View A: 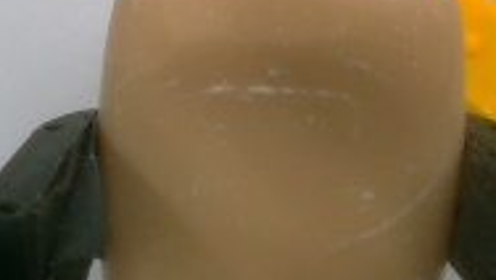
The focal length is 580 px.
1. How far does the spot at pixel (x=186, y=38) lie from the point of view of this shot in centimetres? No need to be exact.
About 8 cm.
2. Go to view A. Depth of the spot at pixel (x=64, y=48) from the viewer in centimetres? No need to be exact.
About 17 cm.
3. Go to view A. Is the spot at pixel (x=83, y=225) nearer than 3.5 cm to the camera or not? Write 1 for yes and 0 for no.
0
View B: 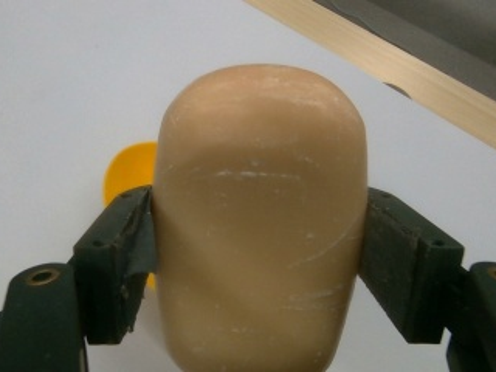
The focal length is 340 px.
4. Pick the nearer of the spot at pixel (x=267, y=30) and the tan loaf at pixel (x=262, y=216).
The tan loaf at pixel (x=262, y=216).
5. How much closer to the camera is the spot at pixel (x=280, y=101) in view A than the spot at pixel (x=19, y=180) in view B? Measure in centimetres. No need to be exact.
15 cm.
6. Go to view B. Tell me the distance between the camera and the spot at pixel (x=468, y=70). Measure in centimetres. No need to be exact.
About 111 cm.
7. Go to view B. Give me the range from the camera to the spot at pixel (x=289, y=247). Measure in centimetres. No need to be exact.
About 8 cm.
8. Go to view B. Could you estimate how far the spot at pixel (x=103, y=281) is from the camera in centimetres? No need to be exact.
About 6 cm.
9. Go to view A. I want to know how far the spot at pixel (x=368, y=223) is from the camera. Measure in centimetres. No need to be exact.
About 8 cm.
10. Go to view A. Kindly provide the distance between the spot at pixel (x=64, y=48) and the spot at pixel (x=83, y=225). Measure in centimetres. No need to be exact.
About 11 cm.
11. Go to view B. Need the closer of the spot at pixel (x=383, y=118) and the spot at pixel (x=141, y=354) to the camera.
The spot at pixel (x=141, y=354).
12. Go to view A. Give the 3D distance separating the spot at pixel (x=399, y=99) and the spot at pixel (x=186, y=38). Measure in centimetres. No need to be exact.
About 3 cm.
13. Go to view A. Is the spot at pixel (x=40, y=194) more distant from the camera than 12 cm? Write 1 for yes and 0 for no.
0
